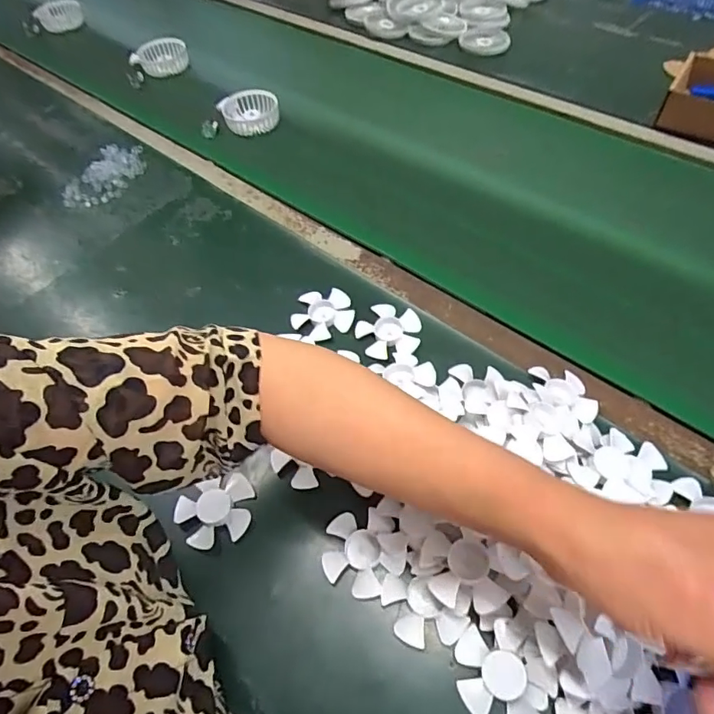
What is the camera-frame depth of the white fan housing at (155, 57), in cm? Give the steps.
Edges: (128, 59), (189, 59)
Real span parallel to the image plane: about 11.4 cm
Span in the image = 189 - 128 = 61 px
Focal length: about 480 px
Distance from the camera = focal length * real span / span in the image = 480 * 11.4 / 61 = 89.7 cm
